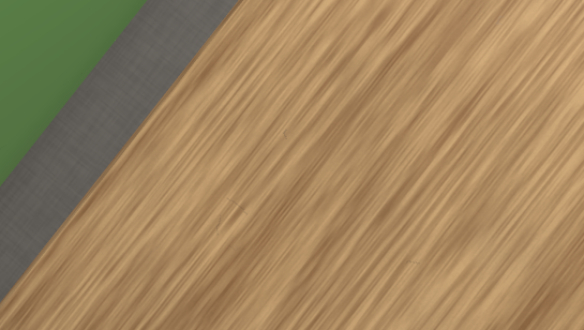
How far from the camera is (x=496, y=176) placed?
235 millimetres

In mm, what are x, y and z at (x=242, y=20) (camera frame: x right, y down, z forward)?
(-16, -45, 249)

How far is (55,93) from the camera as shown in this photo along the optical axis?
99.1 cm

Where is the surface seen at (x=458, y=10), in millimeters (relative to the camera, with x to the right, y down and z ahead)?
(51, -48, 242)

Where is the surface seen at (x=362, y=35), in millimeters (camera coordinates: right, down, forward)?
(22, -40, 244)

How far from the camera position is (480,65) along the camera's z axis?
24.0 cm

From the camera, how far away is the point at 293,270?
0.24 meters

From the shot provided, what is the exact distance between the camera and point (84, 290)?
24.4 centimetres

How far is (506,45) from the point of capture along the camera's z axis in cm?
24.0

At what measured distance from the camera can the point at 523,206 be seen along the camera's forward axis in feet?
0.77

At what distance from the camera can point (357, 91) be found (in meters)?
0.24

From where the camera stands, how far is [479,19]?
0.791 feet
